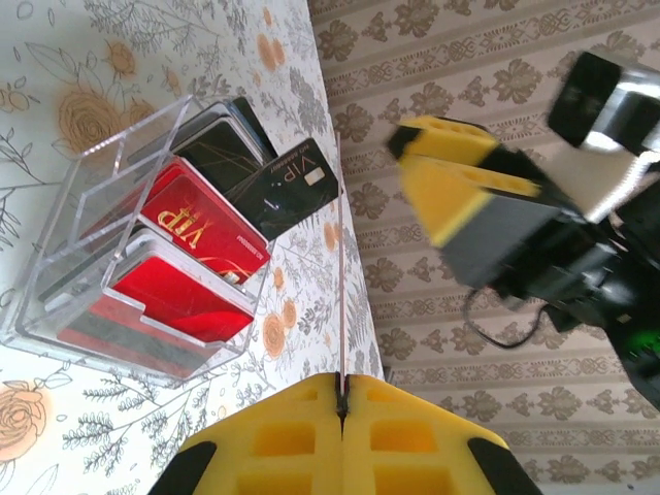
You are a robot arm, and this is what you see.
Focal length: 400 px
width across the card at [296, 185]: 2.2 inches.
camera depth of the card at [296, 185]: 9.1 inches.
